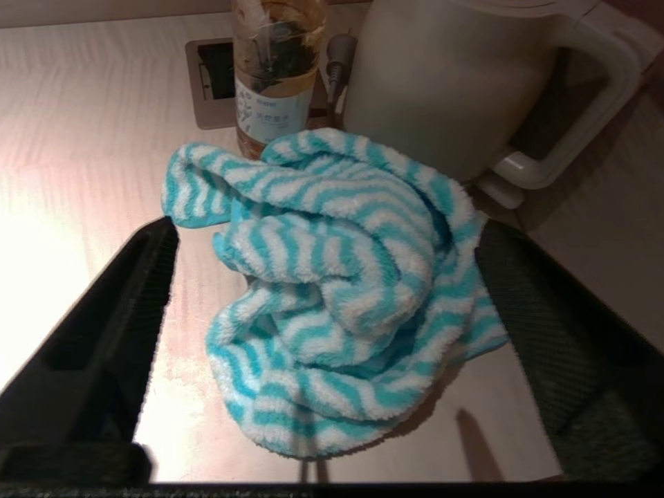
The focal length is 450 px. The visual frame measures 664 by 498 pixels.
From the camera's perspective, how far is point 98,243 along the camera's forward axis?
1.161 feet

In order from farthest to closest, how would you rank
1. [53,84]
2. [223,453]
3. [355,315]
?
[53,84], [223,453], [355,315]

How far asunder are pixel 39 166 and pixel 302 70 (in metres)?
0.26

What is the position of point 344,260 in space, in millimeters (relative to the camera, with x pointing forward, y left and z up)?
(241, -6, -6)

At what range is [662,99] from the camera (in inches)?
10.99

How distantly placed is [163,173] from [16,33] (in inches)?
10.40

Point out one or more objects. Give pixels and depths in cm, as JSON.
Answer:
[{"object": "cloth", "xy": [334, 291], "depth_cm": 24.8}]

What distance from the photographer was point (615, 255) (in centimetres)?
32.4

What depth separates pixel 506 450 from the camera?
0.32m

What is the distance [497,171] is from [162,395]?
0.31 m

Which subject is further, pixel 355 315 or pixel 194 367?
pixel 194 367

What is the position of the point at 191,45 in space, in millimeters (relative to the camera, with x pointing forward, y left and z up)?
(482, 158, 227)

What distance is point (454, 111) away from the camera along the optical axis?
30.1 centimetres

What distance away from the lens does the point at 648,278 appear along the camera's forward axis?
303 millimetres

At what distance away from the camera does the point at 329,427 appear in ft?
0.92

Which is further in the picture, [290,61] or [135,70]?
[135,70]

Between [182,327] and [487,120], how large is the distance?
0.863 feet

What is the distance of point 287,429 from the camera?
0.27 m
